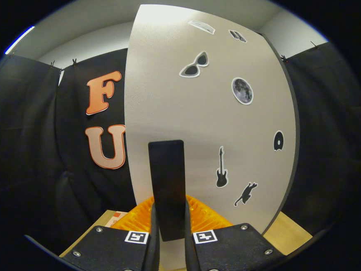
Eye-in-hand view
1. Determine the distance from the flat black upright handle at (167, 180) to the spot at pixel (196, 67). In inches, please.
Approximately 7 inches.
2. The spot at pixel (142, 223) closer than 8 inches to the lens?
Yes
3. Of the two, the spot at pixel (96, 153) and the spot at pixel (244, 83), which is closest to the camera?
The spot at pixel (244, 83) is closest.
